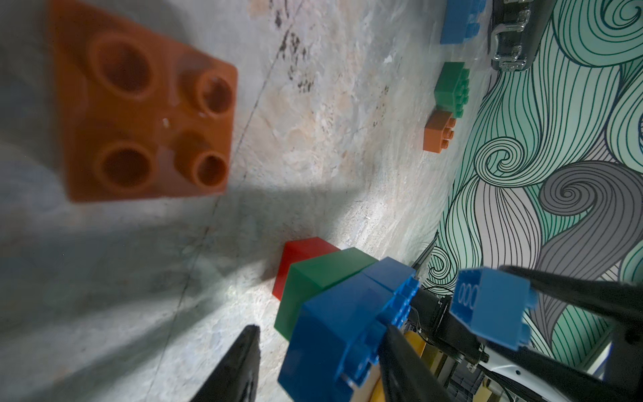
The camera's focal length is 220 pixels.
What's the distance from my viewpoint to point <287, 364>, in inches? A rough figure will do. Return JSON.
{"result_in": 3}
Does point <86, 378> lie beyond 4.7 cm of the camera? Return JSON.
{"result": true}
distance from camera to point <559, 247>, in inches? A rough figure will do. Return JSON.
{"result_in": 22}
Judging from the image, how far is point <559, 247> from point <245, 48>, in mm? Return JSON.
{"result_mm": 802}
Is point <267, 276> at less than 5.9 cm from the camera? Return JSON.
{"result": false}
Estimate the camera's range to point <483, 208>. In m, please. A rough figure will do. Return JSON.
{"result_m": 0.64}
